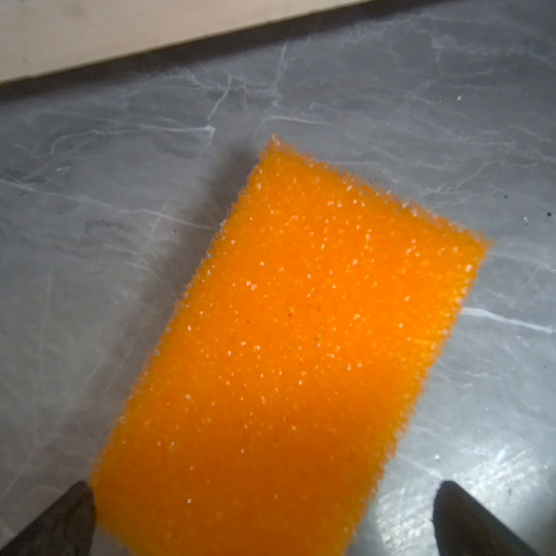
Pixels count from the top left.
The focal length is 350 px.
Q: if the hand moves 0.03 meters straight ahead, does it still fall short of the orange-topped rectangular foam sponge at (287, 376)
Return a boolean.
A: false
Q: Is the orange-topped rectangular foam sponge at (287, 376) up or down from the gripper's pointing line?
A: up
